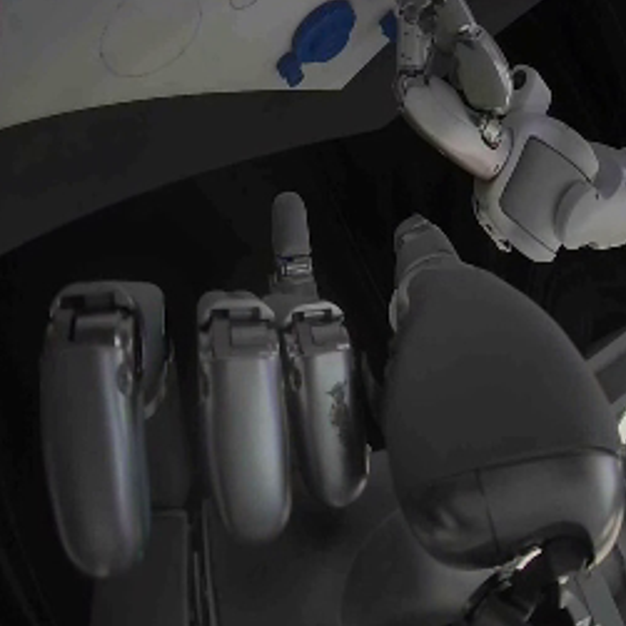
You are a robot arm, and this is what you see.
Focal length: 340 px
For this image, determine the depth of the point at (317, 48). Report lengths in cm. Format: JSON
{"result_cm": 25.2}
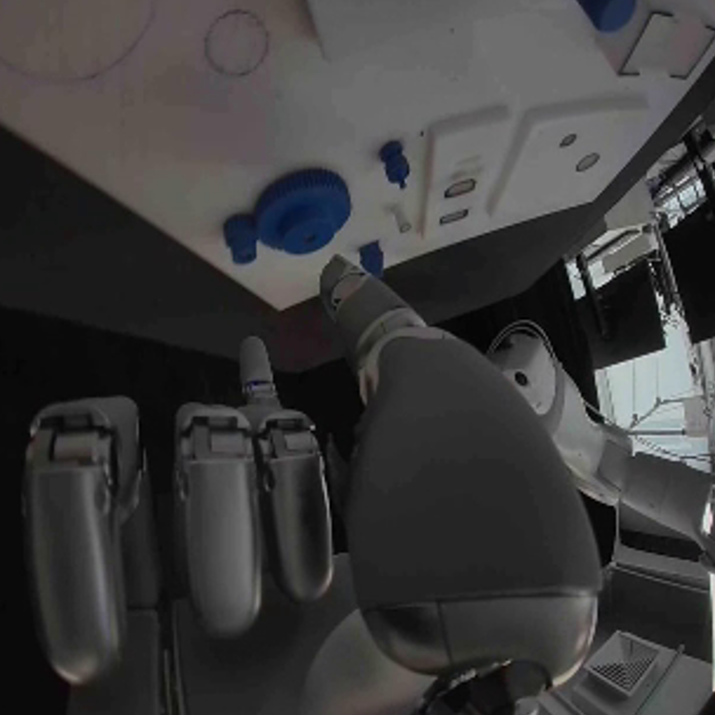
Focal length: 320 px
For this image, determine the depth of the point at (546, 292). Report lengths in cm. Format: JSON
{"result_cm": 150.2}
